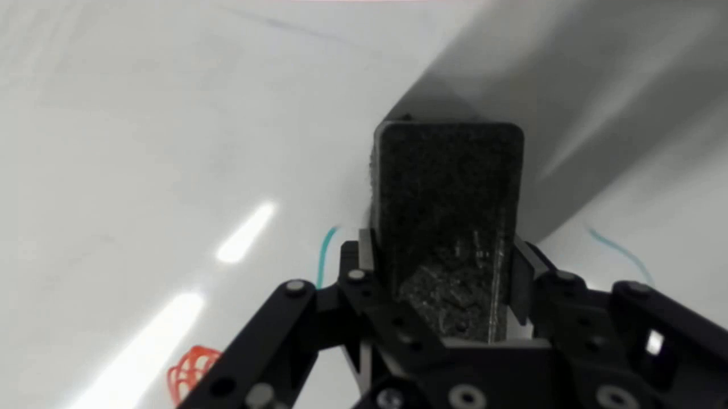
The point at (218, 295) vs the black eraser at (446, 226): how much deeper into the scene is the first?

3.7 cm

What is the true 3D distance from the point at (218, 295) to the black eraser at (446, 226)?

10.8 cm

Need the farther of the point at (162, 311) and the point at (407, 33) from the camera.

The point at (162, 311)

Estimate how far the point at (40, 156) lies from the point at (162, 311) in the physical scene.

8.3 cm

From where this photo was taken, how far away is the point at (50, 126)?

15.8 cm

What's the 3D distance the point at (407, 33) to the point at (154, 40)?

9.7 cm

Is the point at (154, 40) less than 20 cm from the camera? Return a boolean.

True

